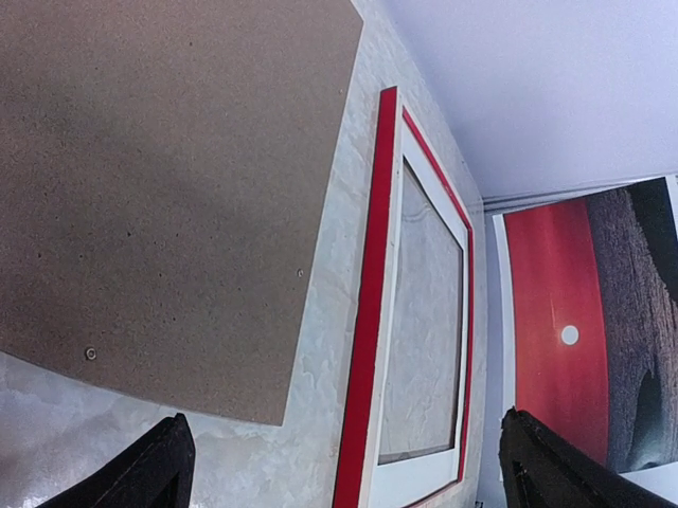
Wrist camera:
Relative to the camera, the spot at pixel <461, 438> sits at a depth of 48.4 centimetres.
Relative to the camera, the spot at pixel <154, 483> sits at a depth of 7.1 centimetres.
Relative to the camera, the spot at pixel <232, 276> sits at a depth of 18.0 centimetres.
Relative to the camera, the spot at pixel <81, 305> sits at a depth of 11.2 centimetres.
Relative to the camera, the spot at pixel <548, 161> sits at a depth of 73.6 centimetres.
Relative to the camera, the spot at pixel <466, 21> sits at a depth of 46.5 centimetres.
